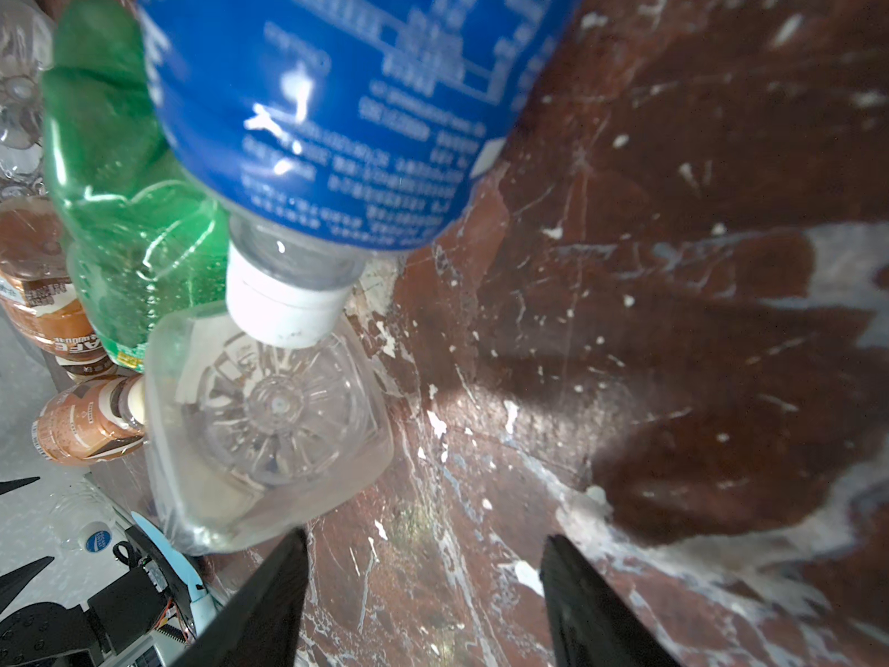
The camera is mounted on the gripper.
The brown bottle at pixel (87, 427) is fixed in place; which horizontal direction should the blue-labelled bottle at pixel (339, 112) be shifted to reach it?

Left

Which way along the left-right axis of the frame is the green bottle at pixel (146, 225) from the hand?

Left

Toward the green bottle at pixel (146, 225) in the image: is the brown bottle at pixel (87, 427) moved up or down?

Up

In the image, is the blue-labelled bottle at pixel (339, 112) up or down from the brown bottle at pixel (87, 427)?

Up

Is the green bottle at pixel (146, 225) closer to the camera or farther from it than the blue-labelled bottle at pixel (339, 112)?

Farther

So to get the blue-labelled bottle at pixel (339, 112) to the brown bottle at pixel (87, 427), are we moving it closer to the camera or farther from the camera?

Farther

